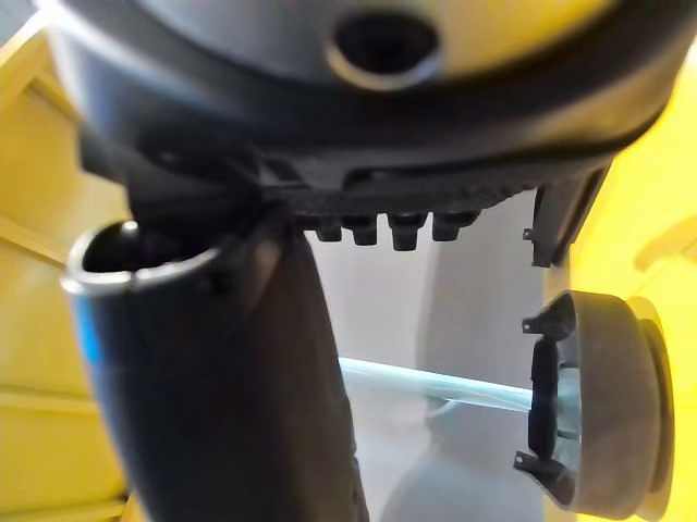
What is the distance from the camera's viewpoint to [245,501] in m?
0.06

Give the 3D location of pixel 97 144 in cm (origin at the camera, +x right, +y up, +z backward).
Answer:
(-4.4, 2.1, -5.6)

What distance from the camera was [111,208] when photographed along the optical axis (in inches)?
10.80

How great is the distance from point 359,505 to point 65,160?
319 mm

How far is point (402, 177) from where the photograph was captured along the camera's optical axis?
6.1 centimetres

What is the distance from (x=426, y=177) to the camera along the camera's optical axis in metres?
0.06

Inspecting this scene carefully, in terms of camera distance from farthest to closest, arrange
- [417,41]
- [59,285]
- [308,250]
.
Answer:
[59,285] > [308,250] > [417,41]

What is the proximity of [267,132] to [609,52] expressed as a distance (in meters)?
0.06

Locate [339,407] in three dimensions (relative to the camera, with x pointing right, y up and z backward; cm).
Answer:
(-0.4, -3.2, -7.3)

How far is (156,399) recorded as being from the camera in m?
0.05

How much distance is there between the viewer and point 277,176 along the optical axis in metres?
0.06

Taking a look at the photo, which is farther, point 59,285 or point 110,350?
point 59,285

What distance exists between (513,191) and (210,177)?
0.06 metres

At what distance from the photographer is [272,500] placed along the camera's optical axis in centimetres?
6.4

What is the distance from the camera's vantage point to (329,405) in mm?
70

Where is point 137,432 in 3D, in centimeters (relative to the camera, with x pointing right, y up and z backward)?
(-3.6, -2.7, -5.4)

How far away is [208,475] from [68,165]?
30.6cm

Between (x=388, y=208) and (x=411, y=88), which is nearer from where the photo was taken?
(x=411, y=88)

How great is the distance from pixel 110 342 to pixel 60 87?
304 mm

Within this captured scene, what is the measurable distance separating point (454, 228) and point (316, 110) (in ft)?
0.24

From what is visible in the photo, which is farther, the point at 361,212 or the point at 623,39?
the point at 361,212

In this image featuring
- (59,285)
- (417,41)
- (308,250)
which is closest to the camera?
(417,41)

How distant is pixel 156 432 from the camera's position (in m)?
0.05
